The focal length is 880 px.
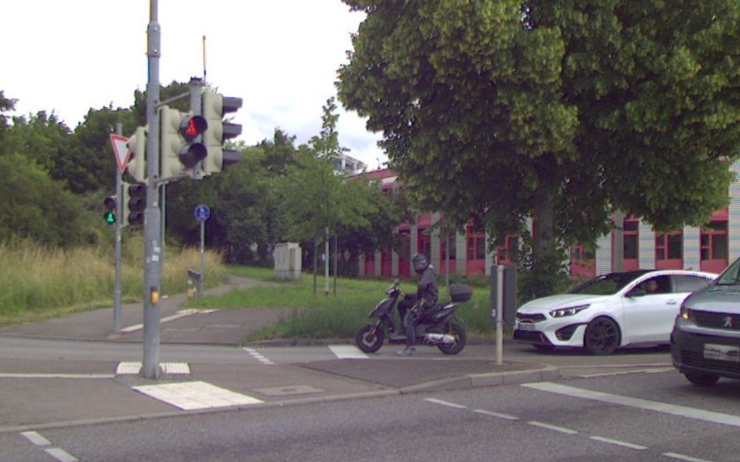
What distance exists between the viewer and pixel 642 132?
1814 centimetres

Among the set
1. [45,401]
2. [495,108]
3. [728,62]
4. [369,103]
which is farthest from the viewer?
[369,103]

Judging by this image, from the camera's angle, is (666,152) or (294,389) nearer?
(294,389)

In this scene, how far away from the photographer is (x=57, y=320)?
18901 mm

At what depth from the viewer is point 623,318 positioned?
14853 millimetres

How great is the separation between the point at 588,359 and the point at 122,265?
18.1m

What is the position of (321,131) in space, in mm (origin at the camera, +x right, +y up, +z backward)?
(-1601, 3070, -28336)

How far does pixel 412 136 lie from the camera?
1916 cm

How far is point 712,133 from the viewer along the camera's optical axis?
684 inches

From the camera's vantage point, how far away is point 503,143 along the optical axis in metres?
19.2

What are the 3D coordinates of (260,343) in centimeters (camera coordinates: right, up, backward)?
(-200, -197, -1574)

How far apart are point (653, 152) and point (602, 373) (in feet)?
27.2

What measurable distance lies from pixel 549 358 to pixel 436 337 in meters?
2.21

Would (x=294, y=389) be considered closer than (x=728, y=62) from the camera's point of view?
Yes

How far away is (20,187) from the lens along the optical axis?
27.0 metres

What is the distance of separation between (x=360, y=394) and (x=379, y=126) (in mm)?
11446

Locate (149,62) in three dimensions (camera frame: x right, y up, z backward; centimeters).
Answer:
(-260, 190, -1013)

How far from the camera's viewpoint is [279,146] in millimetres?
73506

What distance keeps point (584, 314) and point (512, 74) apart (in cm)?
514

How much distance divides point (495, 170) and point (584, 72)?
3.48 m

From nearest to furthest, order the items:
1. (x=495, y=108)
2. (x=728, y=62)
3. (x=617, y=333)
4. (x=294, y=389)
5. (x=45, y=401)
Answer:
(x=45, y=401) → (x=294, y=389) → (x=617, y=333) → (x=728, y=62) → (x=495, y=108)

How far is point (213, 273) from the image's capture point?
35.5 m

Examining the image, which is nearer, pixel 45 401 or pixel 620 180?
pixel 45 401
